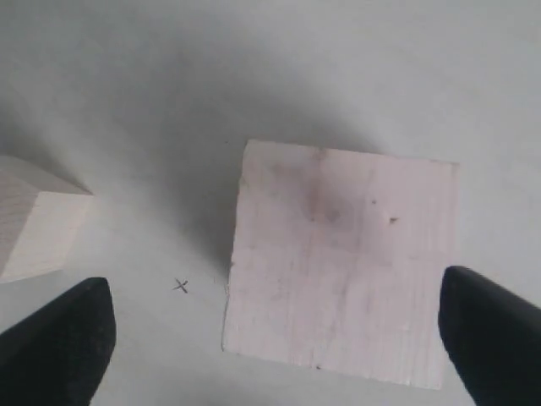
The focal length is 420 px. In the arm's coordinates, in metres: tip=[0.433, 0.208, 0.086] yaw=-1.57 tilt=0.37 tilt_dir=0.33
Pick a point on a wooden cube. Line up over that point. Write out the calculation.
Wooden cube: at (342, 249)
Where the gripper would land: (281, 283)
Gap right in the image ~ 0.021 m
Gap up in the image ~ 0.012 m
Image right, in the arm's axes = (cos(yaw), sin(yaw)) = (cos(-1.57), sin(-1.57)) = (0.001, -1.000)
Image up, in the arm's axes = (-sin(yaw), cos(yaw)) = (1.000, 0.001)
Move = gap right * image right + gap up * image up = 0.021 * (0.001, -1.000) + 0.012 * (1.000, 0.001) = (0.012, -0.021) m
Target = tip + move = (0.433, 0.208) + (0.012, -0.021) = (0.445, 0.187) m
Distance to move = sqrt(0.012**2 + (-0.021)**2) = 0.024 m
Lined up to begin with (within 0.02 m)? 0.024 >= 0.02, so no
